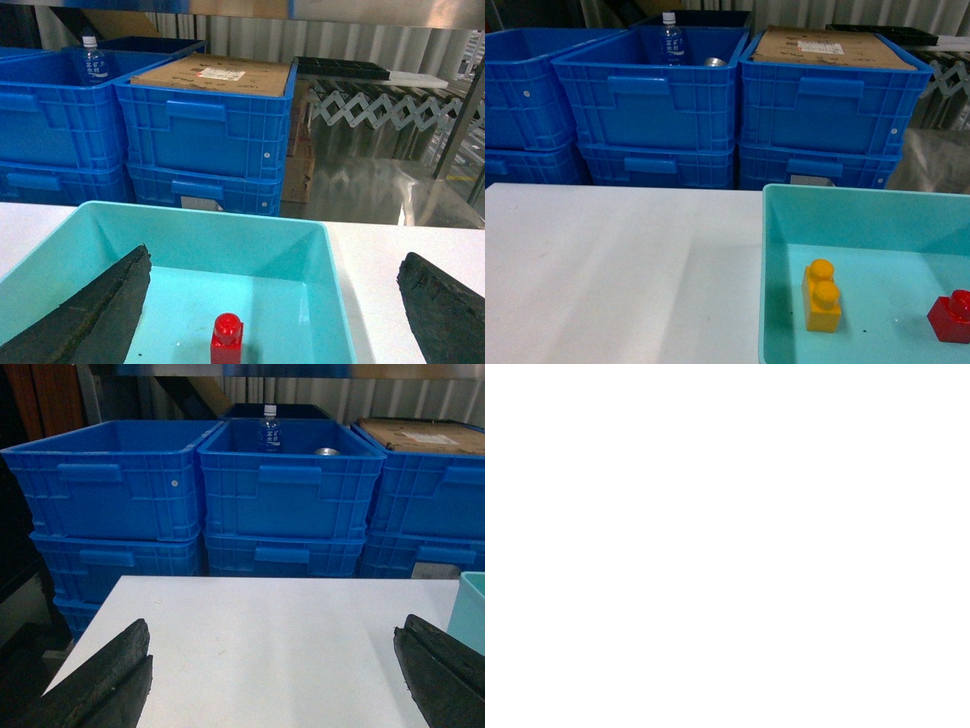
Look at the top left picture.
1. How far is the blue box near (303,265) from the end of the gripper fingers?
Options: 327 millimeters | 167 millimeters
327 millimeters
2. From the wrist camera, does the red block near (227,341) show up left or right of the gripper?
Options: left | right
left
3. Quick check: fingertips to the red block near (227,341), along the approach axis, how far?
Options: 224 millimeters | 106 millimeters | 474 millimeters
106 millimeters
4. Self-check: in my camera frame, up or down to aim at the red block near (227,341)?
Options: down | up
down
